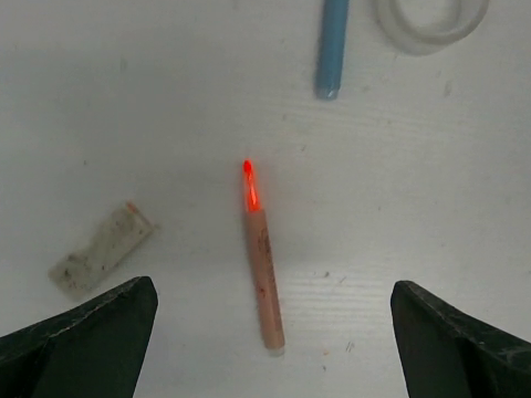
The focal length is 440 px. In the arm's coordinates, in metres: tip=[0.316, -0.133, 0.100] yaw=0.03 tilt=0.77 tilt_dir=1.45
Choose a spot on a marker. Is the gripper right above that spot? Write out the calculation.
Marker: pixel (329, 80)
Where the gripper would land: (257, 252)
Gap right in the image ≈ 0.037 m
Gap up in the image ≈ 0.088 m
Image right, in the arm's axes = (cos(yaw), sin(yaw)) = (cos(0.03), sin(0.03)) = (1.000, 0.030)
Image up, in the arm's axes = (-sin(yaw), cos(yaw)) = (-0.030, 1.000)
Move = gap right × image right + gap up × image up = 0.037 × (1.000, 0.030) + 0.088 × (-0.030, 1.000) = (0.034, 0.089) m
Target = tip + move = (0.316, -0.133) + (0.034, 0.089) = (0.350, -0.044) m
Length of the move = √(0.034² + 0.089²) = 0.095 m
Lined up (within 0.02 m)? 0.095 ≥ 0.02, so no
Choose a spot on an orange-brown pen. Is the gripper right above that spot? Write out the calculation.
Orange-brown pen: pixel (257, 229)
Where the gripper would land: (257, 252)
Gap right in the image ≈ 0.000 m
Gap up in the image ≈ 0.013 m
Image right, in the arm's axes = (cos(yaw), sin(yaw)) = (cos(0.03), sin(0.03)) = (1.000, 0.030)
Image up, in the arm's axes = (-sin(yaw), cos(yaw)) = (-0.030, 1.000)
Move = gap right × image right + gap up × image up = 0.000 × (1.000, 0.030) + 0.013 × (-0.030, 1.000) = (0.000, 0.013) m
Target = tip + move = (0.316, -0.133) + (0.000, 0.013) = (0.316, -0.120) m
Length of the move = √(0.000² + 0.013²) = 0.013 m
Lined up (within 0.02 m)? 0.013 < 0.02, so yes
